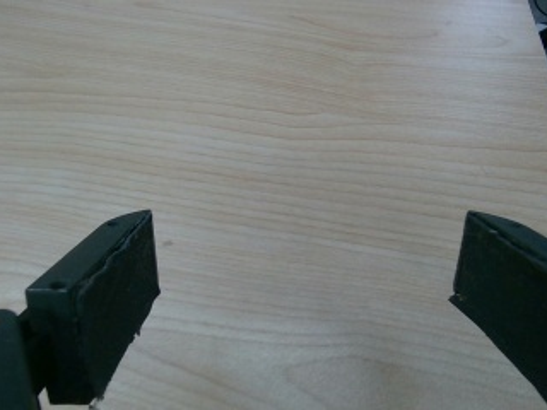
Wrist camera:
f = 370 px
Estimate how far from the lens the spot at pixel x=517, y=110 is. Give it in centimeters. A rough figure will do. 20 centimeters
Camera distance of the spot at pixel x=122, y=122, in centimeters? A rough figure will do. 20 centimeters
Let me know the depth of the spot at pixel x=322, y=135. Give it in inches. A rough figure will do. 7 inches
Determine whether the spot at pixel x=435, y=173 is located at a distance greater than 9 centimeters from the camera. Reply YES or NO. YES
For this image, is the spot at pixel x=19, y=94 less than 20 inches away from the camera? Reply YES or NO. YES
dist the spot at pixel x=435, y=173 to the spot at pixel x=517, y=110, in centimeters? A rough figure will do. 7 centimeters
